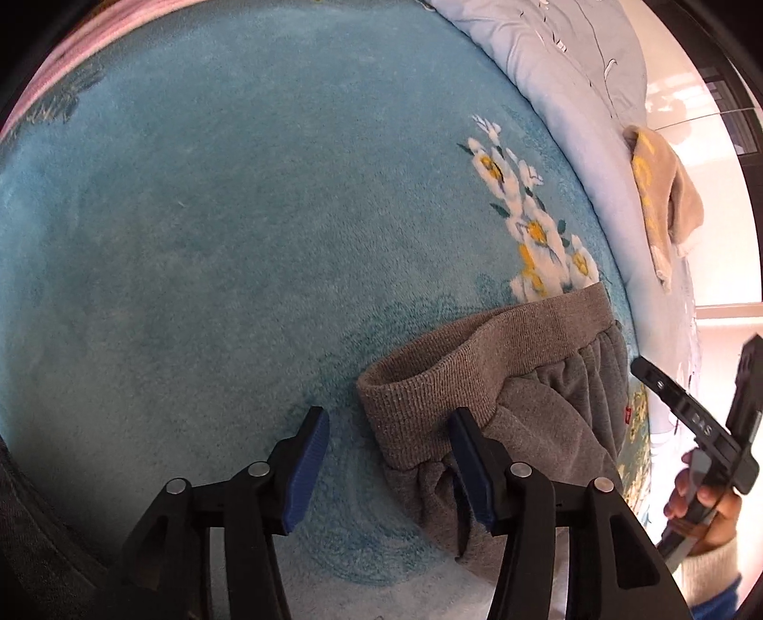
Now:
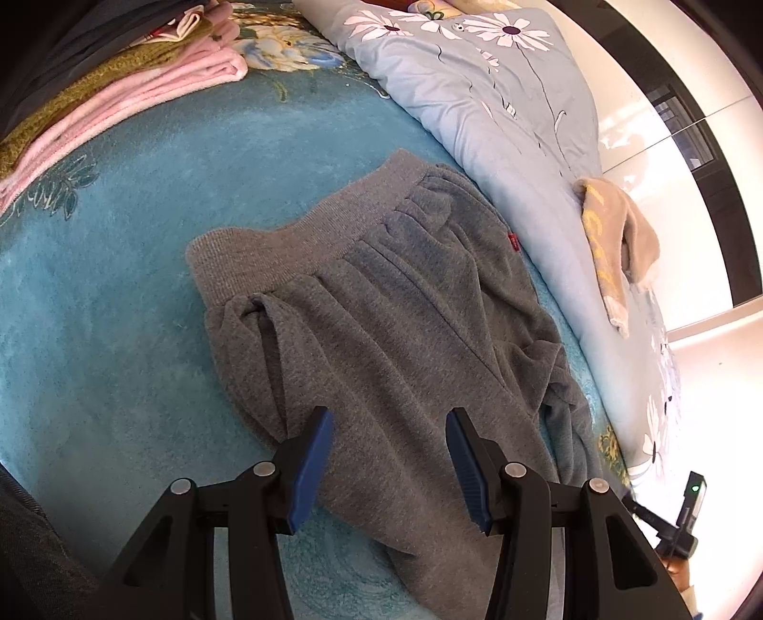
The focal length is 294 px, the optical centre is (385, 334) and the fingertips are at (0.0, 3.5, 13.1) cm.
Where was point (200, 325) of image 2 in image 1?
[206, 202]
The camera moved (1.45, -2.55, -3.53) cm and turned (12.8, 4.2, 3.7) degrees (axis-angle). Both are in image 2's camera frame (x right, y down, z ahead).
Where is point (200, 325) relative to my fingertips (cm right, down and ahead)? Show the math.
Match in image 1: (206, 202)
Lens distortion: too large to triangulate
Estimated depth ≈ 14.6 cm
Right of the camera ≈ -10.8 cm
Down from the camera ≈ -0.5 cm
Offset = (right, down, depth) - fingertips = (-10.8, -0.5, 14.6) - (0.0, 3.5, 13.1) = (-10.8, -4.0, 1.5) cm
Would closing now pinch that exact spot? no
